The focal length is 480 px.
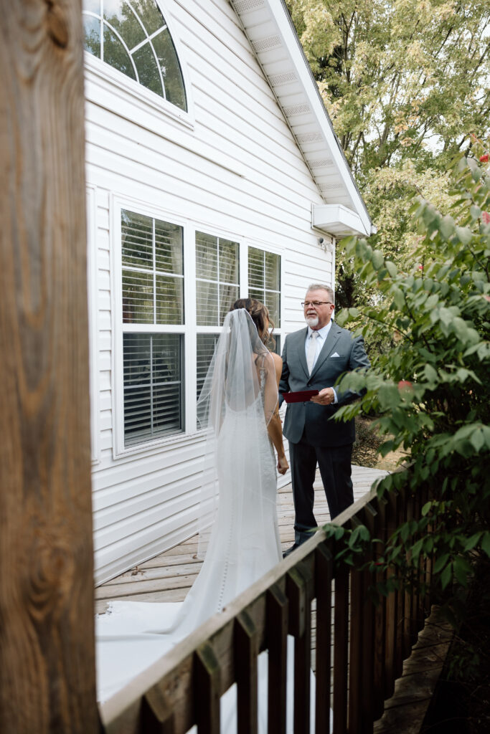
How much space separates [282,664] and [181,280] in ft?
12.0

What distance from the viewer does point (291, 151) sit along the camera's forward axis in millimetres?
6727

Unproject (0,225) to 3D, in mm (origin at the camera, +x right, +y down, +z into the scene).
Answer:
(-329, -191, 648)

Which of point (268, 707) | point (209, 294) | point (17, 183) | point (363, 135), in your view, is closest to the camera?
point (17, 183)

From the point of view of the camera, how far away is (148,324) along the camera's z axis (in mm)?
4160

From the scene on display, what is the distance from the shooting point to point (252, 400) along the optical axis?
132 inches

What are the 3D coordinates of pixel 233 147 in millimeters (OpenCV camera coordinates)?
(-128, -2442, 5344)

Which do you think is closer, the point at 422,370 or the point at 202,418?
the point at 422,370

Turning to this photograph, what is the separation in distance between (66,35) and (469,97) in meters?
15.2

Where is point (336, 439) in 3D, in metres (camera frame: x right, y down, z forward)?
(0.75, 0.59, 3.93)

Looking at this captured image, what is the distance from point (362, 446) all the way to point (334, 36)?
33.4 feet

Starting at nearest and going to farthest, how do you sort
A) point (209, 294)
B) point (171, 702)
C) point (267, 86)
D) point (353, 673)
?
1. point (171, 702)
2. point (353, 673)
3. point (209, 294)
4. point (267, 86)

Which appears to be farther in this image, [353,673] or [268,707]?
[353,673]

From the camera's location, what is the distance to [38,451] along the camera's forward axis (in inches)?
27.7

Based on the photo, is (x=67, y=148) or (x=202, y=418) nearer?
(x=67, y=148)

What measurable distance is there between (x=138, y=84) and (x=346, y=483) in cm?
372

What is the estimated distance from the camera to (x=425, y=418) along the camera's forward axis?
4.73 feet

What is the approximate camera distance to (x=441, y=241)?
5.11 ft

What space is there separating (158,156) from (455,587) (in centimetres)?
392

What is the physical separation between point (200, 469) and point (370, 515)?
3059 millimetres

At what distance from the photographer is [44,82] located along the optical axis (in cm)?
69

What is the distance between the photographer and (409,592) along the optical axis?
6.07 feet

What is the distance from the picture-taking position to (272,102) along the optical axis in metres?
6.24
